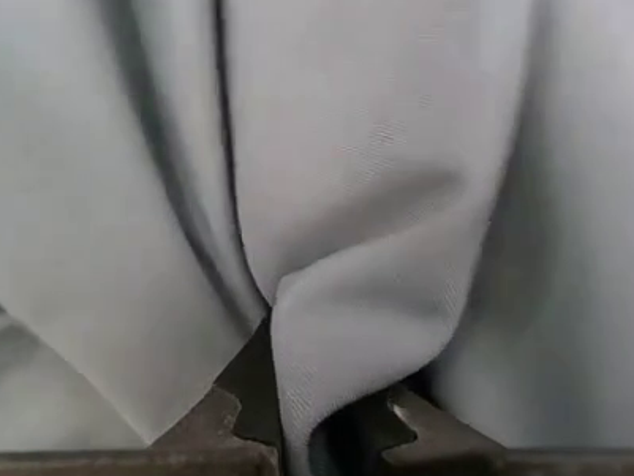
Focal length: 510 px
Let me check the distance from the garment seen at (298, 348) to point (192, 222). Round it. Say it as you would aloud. four centimetres
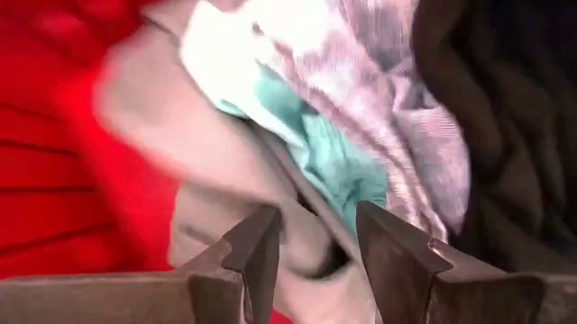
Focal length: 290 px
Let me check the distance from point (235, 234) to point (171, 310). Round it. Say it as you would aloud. four centimetres
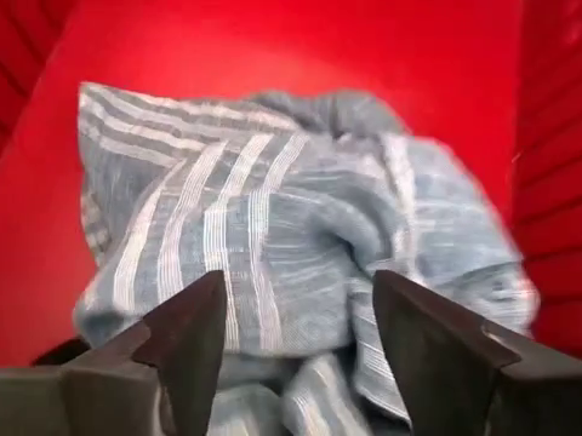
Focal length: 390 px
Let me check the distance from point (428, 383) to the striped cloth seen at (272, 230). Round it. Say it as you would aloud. ten centimetres
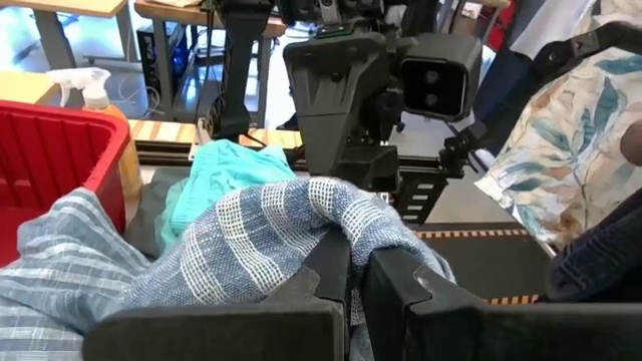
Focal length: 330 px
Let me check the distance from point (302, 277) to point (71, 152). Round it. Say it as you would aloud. sixty centimetres
